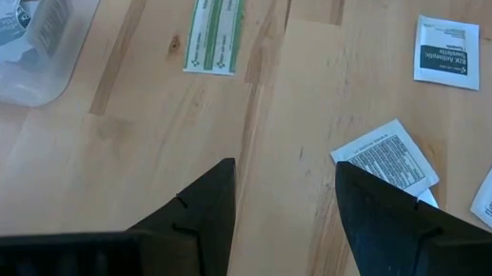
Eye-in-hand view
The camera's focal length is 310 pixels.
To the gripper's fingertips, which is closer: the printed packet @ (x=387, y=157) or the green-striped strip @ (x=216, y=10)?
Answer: The printed packet
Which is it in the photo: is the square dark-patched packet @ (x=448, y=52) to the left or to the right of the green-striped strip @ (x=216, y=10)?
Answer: Right
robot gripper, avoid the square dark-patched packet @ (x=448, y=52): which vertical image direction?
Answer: Down
